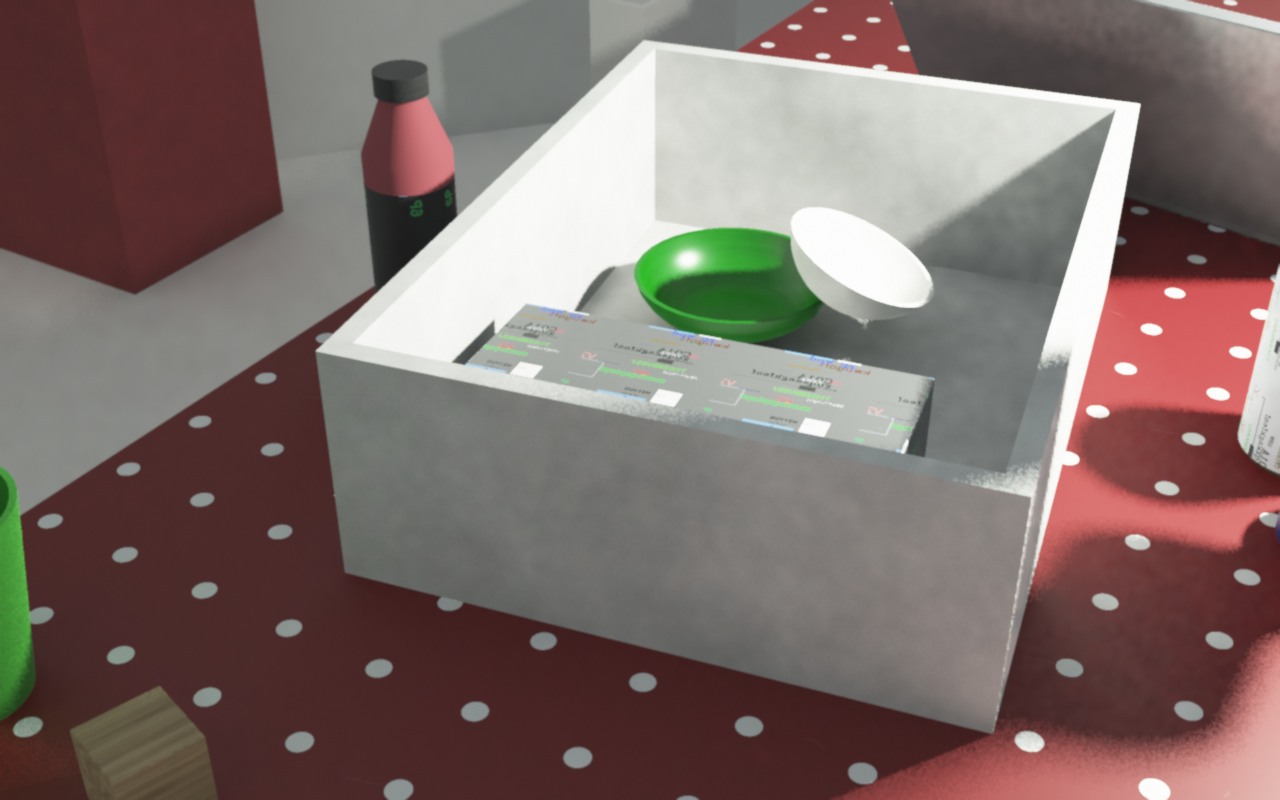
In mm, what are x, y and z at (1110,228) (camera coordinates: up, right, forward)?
(90, 246, 824)

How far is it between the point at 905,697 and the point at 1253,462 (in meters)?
0.27

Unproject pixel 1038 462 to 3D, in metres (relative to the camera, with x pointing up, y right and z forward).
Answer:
(-0.024, 0.151, 0.597)

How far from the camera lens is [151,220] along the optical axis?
8.929 feet

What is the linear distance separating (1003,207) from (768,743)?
42.9cm

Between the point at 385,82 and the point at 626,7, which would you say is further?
the point at 626,7

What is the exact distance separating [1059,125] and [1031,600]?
0.32 m

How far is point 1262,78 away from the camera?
0.87 meters

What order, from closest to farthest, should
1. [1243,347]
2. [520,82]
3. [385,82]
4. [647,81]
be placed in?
1. [385,82]
2. [1243,347]
3. [647,81]
4. [520,82]

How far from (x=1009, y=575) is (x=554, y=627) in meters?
0.21

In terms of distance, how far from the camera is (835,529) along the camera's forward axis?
618mm

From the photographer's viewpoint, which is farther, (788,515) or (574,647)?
(574,647)

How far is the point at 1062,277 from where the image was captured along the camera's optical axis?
3.122ft

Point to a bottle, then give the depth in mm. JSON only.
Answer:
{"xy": [405, 169], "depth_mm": 849}

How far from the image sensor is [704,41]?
94.46 inches

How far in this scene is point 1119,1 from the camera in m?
0.89

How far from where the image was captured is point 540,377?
0.74 meters

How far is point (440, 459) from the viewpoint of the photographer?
2.209 ft

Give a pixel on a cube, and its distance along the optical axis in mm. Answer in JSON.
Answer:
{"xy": [144, 753], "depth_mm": 585}
